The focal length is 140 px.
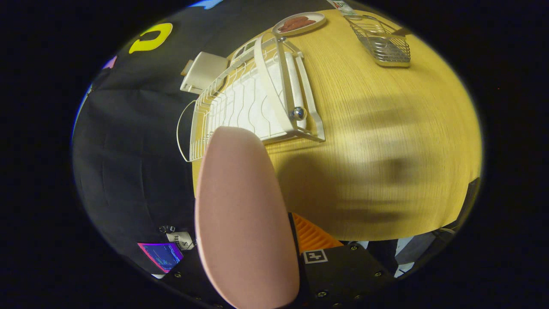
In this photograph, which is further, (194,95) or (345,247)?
(194,95)

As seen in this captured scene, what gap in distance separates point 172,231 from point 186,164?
1.982ft

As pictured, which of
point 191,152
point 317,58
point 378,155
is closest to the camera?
point 378,155

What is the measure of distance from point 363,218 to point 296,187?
0.407 ft

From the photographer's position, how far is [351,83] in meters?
0.17

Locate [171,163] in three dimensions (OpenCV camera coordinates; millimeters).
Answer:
(-746, 26, 775)

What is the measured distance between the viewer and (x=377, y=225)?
0.454ft

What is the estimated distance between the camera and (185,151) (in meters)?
0.86

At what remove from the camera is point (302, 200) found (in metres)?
0.22

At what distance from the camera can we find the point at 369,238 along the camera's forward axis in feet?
0.46

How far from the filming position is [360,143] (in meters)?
0.17

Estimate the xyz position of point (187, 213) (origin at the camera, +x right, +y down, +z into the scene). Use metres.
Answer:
(-0.689, 0.457, 0.823)

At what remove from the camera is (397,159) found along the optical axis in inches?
5.20

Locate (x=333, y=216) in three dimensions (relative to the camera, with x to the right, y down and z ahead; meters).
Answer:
(0.083, 0.098, 0.186)

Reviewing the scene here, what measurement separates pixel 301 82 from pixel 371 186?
239mm

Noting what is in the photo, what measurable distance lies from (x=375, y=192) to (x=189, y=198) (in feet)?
3.60

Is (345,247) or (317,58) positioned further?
(317,58)

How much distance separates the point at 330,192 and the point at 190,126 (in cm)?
106.7

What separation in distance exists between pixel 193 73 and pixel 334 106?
1.615 ft

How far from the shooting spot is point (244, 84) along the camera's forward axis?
347 millimetres

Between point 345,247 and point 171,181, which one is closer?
point 345,247

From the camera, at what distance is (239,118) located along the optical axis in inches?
13.82

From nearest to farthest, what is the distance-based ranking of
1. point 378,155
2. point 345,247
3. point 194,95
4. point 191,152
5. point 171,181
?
point 345,247, point 378,155, point 191,152, point 171,181, point 194,95
